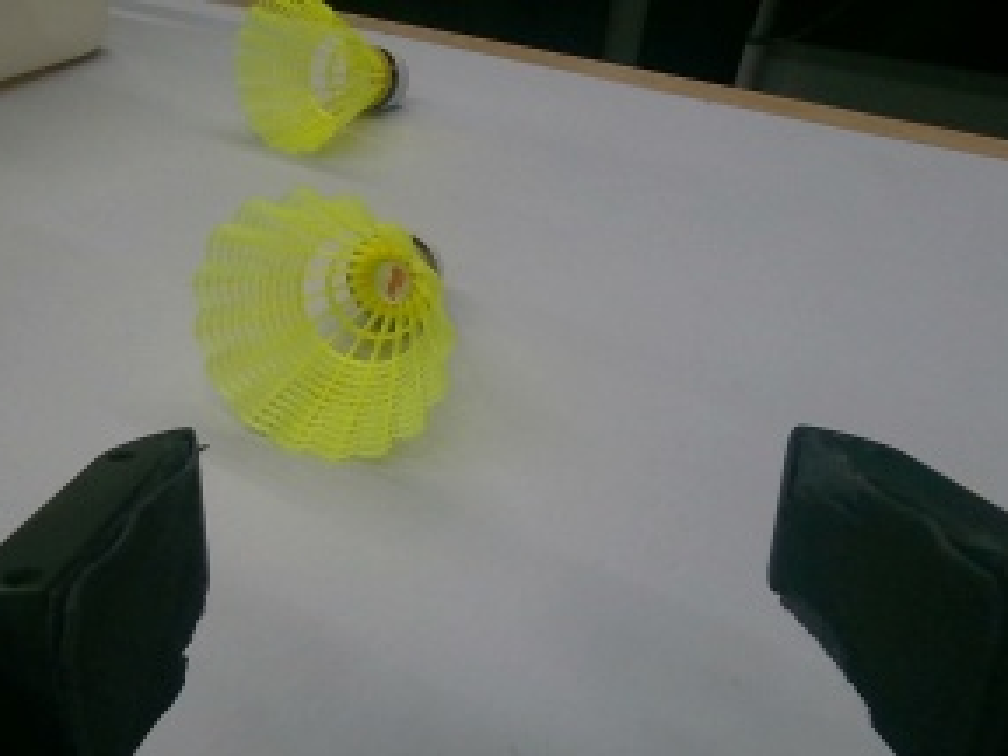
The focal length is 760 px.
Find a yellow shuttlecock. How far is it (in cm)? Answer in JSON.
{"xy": [323, 320], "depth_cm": 21.8}
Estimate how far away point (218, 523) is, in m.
0.174
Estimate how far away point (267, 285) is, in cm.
19.5
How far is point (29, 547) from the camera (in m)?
0.065
